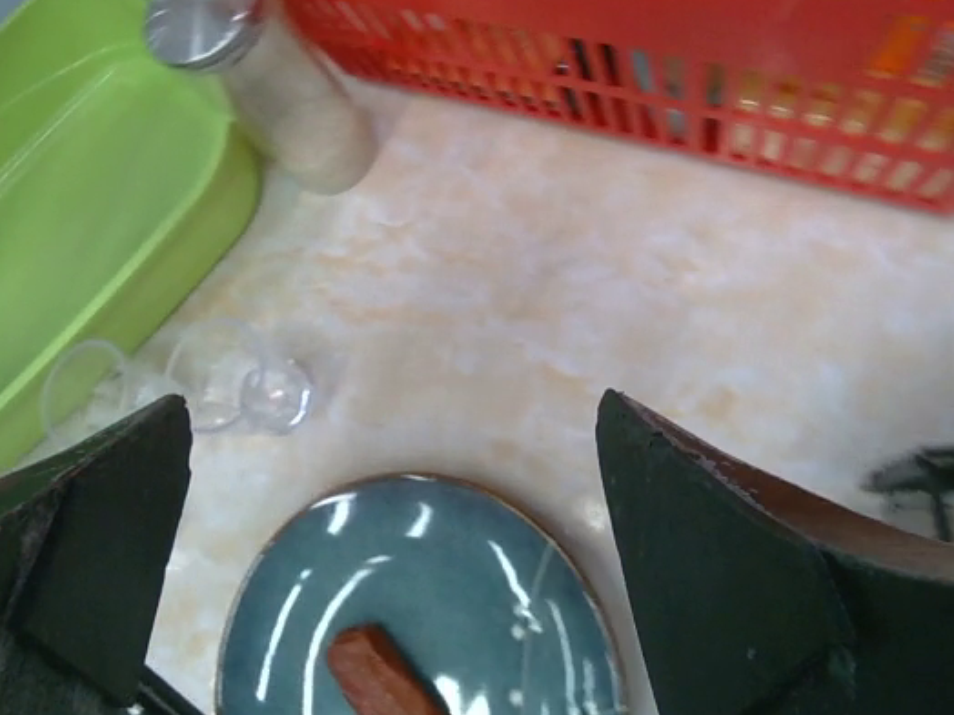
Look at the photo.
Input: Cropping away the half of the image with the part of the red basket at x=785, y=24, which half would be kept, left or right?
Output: Left.
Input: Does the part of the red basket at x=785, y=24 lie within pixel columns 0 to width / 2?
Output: No.
